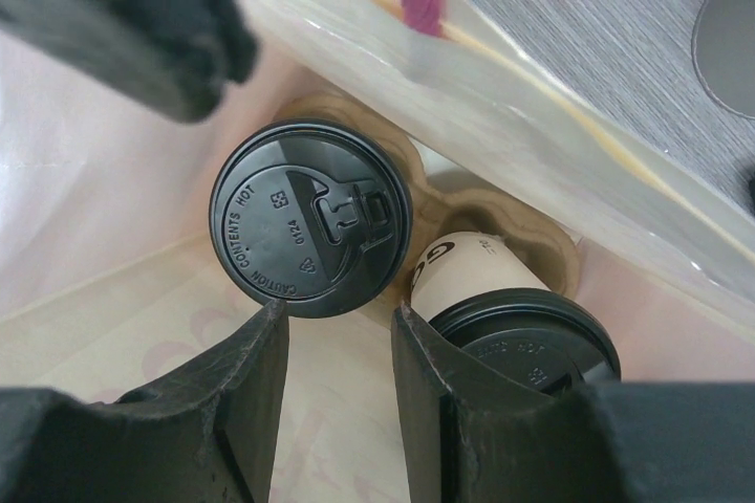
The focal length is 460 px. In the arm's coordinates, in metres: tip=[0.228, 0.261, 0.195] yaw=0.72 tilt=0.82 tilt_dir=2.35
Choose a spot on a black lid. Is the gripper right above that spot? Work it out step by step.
Black lid: at (311, 203)
Where the gripper would land: (347, 292)
Offset right in the picture: about -0.014 m
Offset up in the picture: about 0.039 m
Picture right, in the arm's axes = (cos(yaw), sin(yaw)) = (cos(0.72), sin(0.72)) = (0.752, 0.659)
Picture up, in the arm's axes = (-sin(yaw), cos(yaw)) = (-0.659, 0.752)
Move = offset right * picture right + offset up * picture up = -0.014 * (0.752, 0.659) + 0.039 * (-0.659, 0.752) = (-0.036, 0.020) m
New position = tip + move = (0.228, 0.261) + (-0.036, 0.020) = (0.192, 0.281) m
Distance to move = sqrt((-0.036)^2 + 0.020^2) = 0.041 m
Lined up (within 0.02 m)? 0.041 >= 0.02, so no
